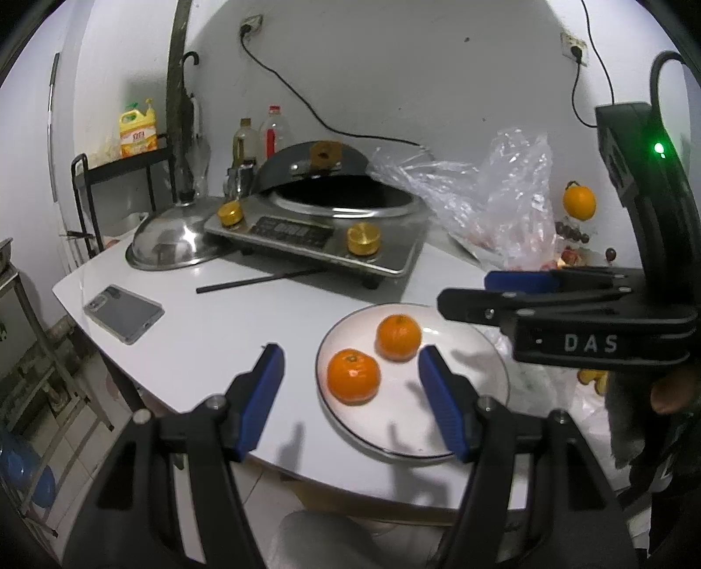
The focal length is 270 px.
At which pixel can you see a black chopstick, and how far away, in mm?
(259,280), 374 mm

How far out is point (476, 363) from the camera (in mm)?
244

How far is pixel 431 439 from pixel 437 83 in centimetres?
75.7

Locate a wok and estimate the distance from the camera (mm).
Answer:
(343, 194), 432 mm

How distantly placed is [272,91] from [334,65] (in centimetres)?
21.0

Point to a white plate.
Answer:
[482,376]

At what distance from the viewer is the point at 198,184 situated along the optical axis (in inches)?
33.67

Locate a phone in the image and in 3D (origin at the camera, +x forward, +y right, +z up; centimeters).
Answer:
(123, 313), at (27.2, -31.0, -4.2)

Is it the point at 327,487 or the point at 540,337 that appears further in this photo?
the point at 327,487

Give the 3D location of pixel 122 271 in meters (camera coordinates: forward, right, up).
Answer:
(0.374, -0.426, 0.022)

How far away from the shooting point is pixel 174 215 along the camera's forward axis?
17.93 inches

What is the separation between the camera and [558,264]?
467 millimetres

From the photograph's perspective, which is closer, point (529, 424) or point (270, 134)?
point (529, 424)

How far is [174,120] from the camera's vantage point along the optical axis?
2.268 ft

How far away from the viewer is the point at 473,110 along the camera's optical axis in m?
0.541

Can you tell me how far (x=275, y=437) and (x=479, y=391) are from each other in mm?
189

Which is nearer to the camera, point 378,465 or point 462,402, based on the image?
point 462,402

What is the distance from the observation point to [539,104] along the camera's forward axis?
18.07 inches

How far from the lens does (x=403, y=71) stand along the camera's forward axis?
21.30 inches

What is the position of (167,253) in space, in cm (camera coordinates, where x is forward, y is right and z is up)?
(42.4, -34.5, 5.7)

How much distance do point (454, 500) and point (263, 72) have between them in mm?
1024

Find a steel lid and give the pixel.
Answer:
(171, 244)
